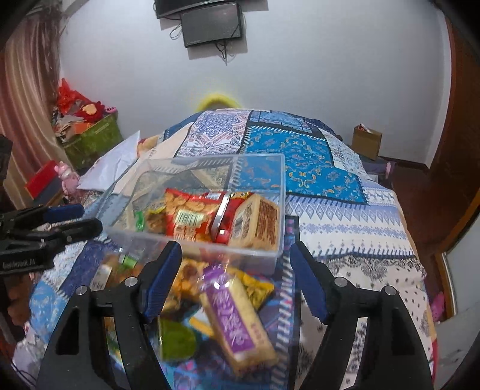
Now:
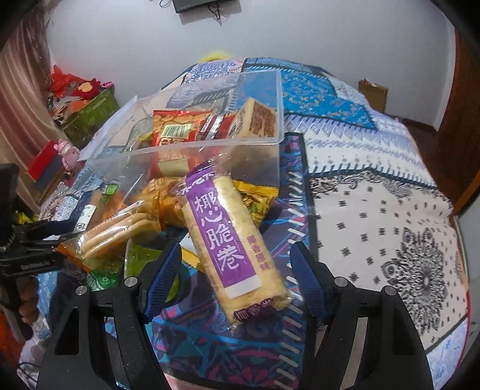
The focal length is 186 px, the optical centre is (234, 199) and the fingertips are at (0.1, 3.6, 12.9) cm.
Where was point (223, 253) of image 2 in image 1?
[233, 334]
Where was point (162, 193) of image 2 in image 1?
[179, 277]
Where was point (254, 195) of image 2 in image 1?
[255, 288]
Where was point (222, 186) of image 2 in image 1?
[233, 289]
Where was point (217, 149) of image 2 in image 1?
[229, 253]
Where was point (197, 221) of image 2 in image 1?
[214, 311]
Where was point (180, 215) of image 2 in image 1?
[196, 298]
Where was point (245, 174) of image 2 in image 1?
[248, 268]
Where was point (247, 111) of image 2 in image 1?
[253, 211]
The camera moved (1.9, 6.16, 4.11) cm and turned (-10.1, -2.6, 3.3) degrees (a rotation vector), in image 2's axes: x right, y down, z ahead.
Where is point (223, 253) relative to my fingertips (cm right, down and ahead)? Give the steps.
Same point in image 1: (233, 334)
Lens distortion: too large to triangulate
Estimated depth ≈ 11.3 cm
Right of the camera = (x − centre x) × depth ÷ focal length = (223 − 234) × 11.3 ÷ 186 = -0.7 cm
Down from the camera = (y − centre y) × depth ÷ focal length = (253 − 199) × 11.3 ÷ 186 = 3.3 cm
From the fingertips = (right, down, depth) − fingertips = (-0.7, 3.3, 11.3) − (0.1, 3.6, 12.9) = (-0.8, -0.3, -1.6) cm
Between the fingers? yes
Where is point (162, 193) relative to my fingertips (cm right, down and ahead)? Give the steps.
Same point in image 1: (179, 277)
Lens distortion: too large to triangulate
Estimated depth ≈ 17.3 cm
Right of the camera ≈ -7.1 cm
Down from the camera ≈ -0.5 cm
From the fingertips = (right, down, depth) − fingertips = (-7.1, -0.5, 17.3) − (0.1, 3.6, 12.9) = (-7.2, -4.1, 4.4) cm
Between the fingers? no
